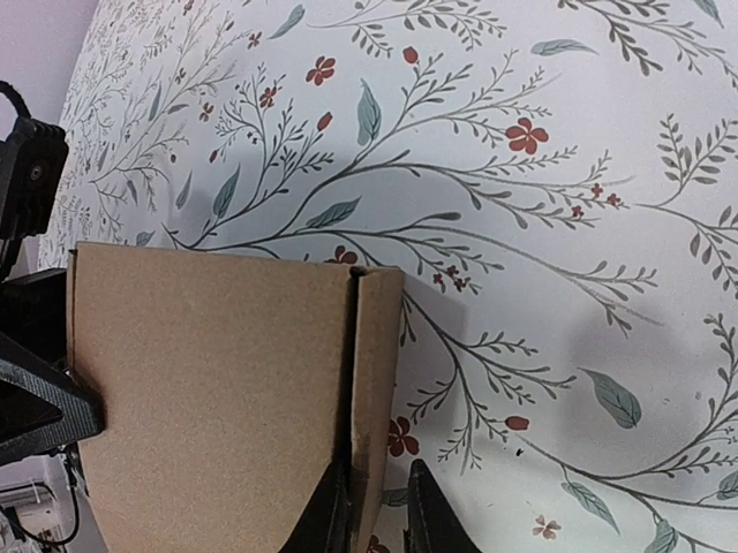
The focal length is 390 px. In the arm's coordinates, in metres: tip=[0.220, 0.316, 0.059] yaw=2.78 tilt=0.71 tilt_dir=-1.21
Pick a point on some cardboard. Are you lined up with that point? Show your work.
Cardboard: at (219, 357)
Going straight down, the gripper lands at: (442, 424)
Offset right in the image ≈ -0.042 m
Offset up in the image ≈ 0.031 m
Image right, in the arm's axes = (cos(yaw), sin(yaw)) = (cos(2.78), sin(2.78)) = (-0.935, 0.354)
Image up, in the arm's axes = (-sin(yaw), cos(yaw)) = (-0.354, -0.935)
Move = offset right · image right + offset up · image up = -0.042 · (-0.935, 0.354) + 0.031 · (-0.354, -0.935) = (0.028, -0.044) m
Goal = tip + move = (0.220, 0.316) + (0.028, -0.044) = (0.248, 0.272) m
Length of the move = √(0.028² + (-0.044)²) = 0.052 m
Lined up (within 0.02 m)? 0.052 ≥ 0.02, so no
